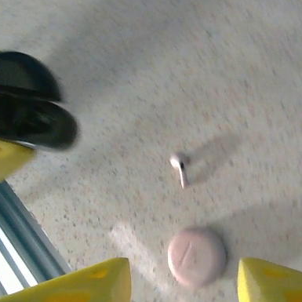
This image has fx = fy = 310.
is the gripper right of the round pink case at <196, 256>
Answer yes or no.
No
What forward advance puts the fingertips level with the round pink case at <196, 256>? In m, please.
0.119 metres
